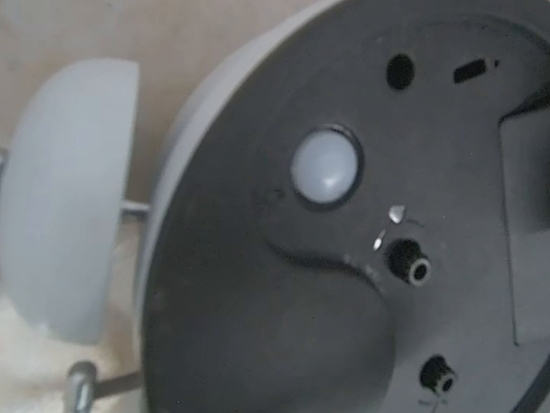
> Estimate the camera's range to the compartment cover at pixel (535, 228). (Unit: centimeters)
9.5 cm
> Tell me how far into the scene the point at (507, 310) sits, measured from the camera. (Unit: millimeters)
101 mm
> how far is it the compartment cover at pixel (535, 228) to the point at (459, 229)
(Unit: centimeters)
1.9 cm
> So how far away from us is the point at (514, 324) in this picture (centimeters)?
10.2 cm
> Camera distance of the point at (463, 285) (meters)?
0.093 m
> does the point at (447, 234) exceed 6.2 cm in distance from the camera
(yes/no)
yes
